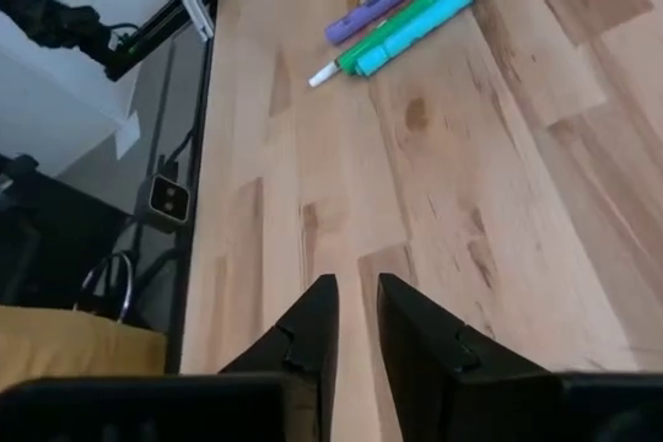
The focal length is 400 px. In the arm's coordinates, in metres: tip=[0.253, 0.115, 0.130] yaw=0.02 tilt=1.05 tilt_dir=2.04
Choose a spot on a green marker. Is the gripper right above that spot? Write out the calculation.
Green marker: pixel (387, 28)
Spot straight below the gripper: (508, 368)
Gap right in the image ≈ -0.030 m
Gap up in the image ≈ 0.282 m
Image right, in the arm's axes = (cos(yaw), sin(yaw)) = (cos(0.02), sin(0.02)) = (1.000, 0.020)
Image up, in the arm's axes = (-sin(yaw), cos(yaw)) = (-0.020, 1.000)
Move = gap right × image right + gap up × image up = -0.030 × (1.000, 0.020) + 0.282 × (-0.020, 1.000) = (-0.036, 0.281) m
Target = tip + move = (0.253, 0.115) + (-0.036, 0.281) = (0.217, 0.396) m
Distance to move = √((-0.036)² + 0.281²) = 0.283 m
Lined up (within 0.02 m)? 0.283 ≥ 0.02, so no
